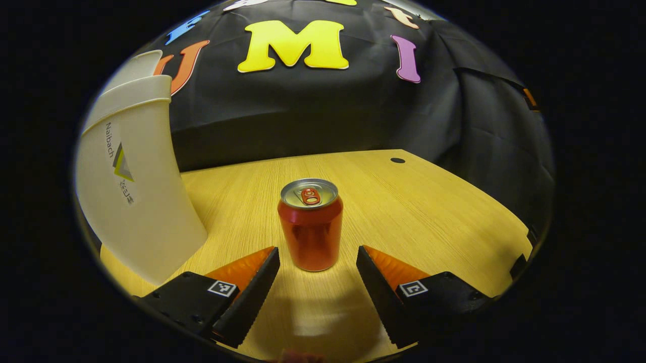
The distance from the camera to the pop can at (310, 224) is 0.127 metres.
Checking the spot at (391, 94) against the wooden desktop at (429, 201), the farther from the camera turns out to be the spot at (391, 94).
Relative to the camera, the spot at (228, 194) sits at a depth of 0.329 metres.
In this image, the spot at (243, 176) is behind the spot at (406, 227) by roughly 0.178 metres.
